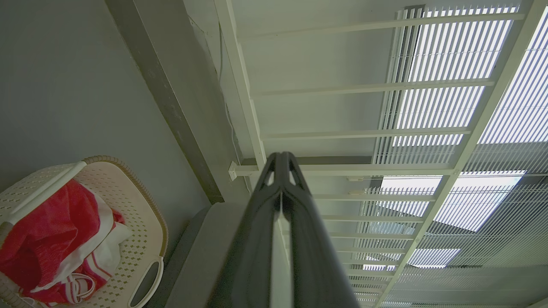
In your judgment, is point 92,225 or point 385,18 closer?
point 92,225

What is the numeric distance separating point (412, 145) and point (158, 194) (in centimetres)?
109.2

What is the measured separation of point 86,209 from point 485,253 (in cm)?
239.2

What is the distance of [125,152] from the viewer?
54.7 centimetres

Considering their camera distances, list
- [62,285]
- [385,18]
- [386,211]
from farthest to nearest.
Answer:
[386,211] > [385,18] > [62,285]

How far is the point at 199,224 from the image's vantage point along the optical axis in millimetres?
717

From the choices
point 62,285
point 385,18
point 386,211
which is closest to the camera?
point 62,285

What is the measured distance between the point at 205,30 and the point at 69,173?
0.80m

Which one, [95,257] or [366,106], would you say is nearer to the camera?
[95,257]

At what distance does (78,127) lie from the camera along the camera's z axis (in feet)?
1.42

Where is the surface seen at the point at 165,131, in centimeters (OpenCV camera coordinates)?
(-36.0, -5.5, 70.2)

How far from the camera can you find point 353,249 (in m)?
1.45

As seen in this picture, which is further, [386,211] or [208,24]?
[386,211]

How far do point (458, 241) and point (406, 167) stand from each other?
1088 mm

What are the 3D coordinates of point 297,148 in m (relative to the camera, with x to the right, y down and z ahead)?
(0.146, 0.005, 1.252)

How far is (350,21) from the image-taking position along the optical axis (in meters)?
0.79

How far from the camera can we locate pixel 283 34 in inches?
24.32

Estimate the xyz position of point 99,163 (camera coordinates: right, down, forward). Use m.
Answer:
(-0.299, 0.027, 0.353)

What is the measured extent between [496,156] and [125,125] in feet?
5.34

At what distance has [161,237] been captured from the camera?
483 mm

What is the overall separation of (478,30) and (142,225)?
118.8cm

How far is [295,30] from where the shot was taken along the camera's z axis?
0.61m

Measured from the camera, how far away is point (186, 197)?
2.625ft
